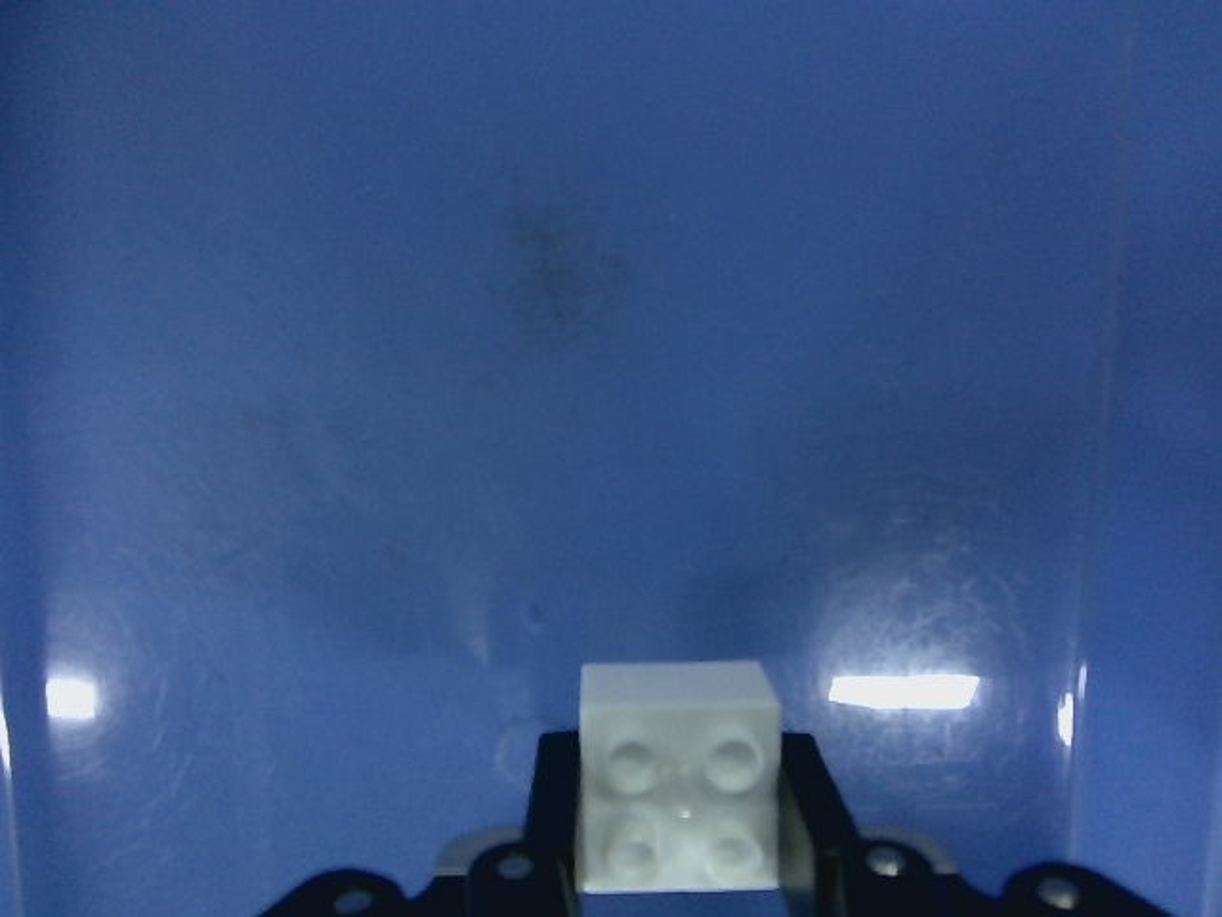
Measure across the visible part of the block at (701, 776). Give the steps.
True size ≈ 3.0 cm
Edges: (583, 776), (776, 776)
Apparent size = 776 - 583 = 193 px
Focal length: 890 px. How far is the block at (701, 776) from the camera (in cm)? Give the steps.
Depth = focal length × true size / apparent size = 890 × 3.0 / 193 = 13.8 cm
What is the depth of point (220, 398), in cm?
17.3
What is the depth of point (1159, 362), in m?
0.161
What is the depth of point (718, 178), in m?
0.167
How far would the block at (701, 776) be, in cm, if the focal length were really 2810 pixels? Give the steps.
Depth = focal length × true size / apparent size = 2810 × 3.0 / 193 = 43.7 cm
